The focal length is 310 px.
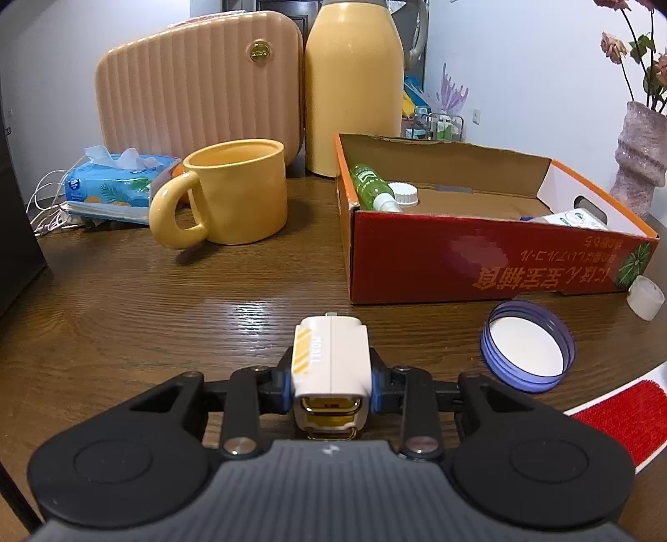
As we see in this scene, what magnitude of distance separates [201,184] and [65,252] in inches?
8.57

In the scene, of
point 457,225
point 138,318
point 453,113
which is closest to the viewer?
point 457,225

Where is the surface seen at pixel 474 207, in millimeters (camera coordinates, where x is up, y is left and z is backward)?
(89, -176, -352)

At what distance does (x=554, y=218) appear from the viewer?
0.228 metres

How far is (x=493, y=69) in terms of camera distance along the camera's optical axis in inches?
48.41

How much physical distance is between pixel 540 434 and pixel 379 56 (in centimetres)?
41.1

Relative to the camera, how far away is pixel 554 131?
88.6 cm

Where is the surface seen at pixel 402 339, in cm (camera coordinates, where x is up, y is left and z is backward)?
(-3.8, -4.4, -18.8)

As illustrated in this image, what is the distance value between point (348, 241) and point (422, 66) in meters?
2.972

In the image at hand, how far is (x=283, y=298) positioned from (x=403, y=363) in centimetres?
9.5

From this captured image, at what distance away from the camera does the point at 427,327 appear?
196 mm

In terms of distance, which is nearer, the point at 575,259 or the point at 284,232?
the point at 575,259

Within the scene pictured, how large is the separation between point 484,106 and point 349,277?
1.754 meters

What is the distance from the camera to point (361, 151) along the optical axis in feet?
1.174

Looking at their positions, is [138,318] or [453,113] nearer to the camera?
[138,318]

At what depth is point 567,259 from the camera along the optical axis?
0.189 metres

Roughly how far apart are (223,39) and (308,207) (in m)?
0.245

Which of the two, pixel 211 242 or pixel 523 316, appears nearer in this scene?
pixel 523 316

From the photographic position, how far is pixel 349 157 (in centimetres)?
36.2

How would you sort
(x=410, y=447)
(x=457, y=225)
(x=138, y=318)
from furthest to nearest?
(x=138, y=318) → (x=457, y=225) → (x=410, y=447)

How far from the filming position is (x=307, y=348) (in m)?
0.125

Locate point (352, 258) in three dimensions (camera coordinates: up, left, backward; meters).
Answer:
(0.012, -0.012, -0.186)

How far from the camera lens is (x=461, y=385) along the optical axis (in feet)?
0.302
